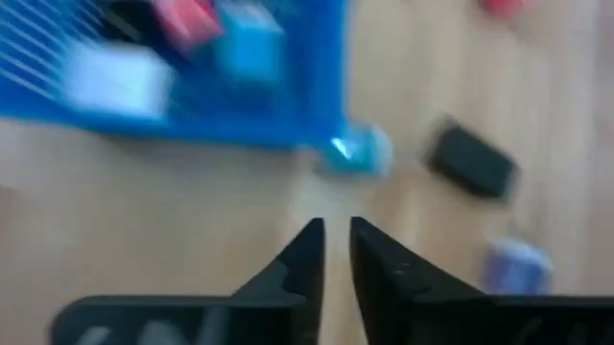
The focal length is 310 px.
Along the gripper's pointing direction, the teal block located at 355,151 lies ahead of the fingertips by 8.3 cm.
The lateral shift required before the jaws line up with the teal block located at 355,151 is 1.7 cm to the right.
